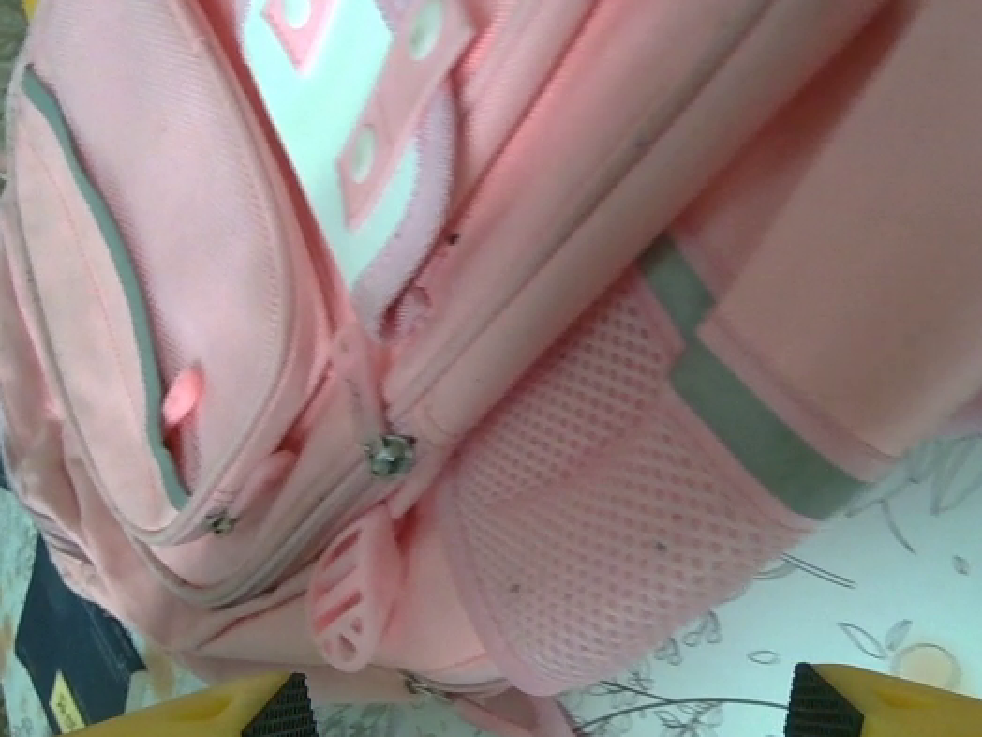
The pink plastic buckle at 355,584 — real length?
1) 9 centimeters
2) 4 centimeters
2
Report the depth value at the pink plastic buckle at 355,584.
1) 85 centimeters
2) 18 centimeters
3) 51 centimeters
4) 30 centimeters
2
